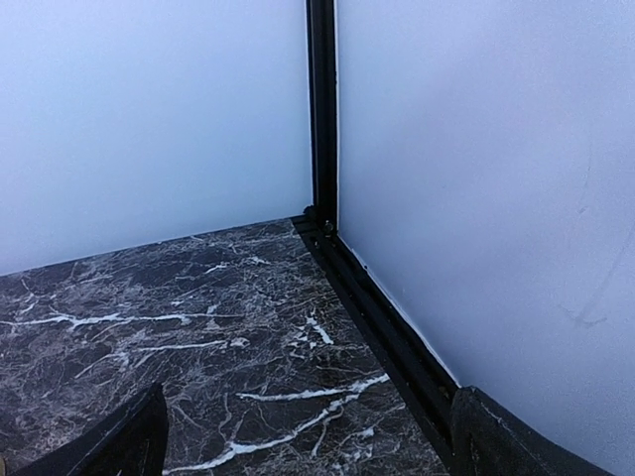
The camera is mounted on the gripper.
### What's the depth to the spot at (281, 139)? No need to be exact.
47 centimetres

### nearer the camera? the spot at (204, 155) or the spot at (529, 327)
The spot at (529, 327)

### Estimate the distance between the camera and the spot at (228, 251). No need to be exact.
42 centimetres

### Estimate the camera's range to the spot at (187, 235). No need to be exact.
50 centimetres

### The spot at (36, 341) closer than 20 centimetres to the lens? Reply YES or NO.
NO

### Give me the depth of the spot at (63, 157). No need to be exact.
38 centimetres

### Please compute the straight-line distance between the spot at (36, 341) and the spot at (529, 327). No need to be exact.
45 centimetres

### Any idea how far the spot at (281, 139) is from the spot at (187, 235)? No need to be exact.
20 centimetres

